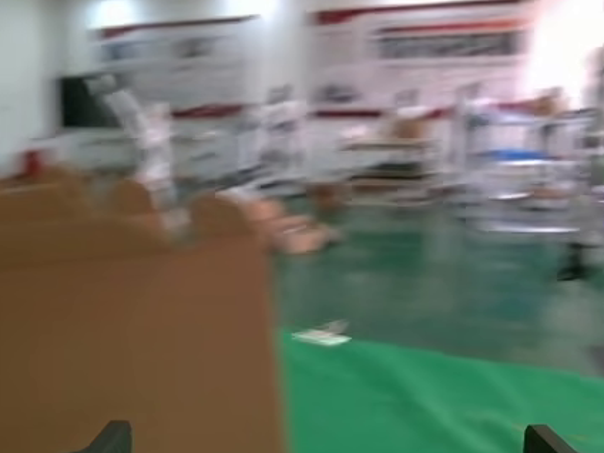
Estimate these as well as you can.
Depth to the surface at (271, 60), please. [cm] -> ~402.6 centimeters
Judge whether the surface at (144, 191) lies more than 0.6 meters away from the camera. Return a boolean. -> False
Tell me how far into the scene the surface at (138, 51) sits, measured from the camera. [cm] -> ~443.0 centimeters
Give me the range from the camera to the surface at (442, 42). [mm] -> ~3594 millimeters
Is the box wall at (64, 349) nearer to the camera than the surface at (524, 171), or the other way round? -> The box wall at (64, 349)
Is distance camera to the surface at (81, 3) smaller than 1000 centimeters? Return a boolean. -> True
